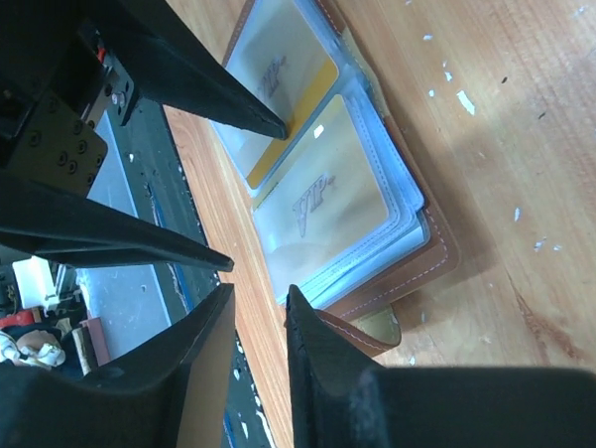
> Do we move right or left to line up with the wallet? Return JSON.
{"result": "right"}
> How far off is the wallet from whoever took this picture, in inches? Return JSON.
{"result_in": 6.6}
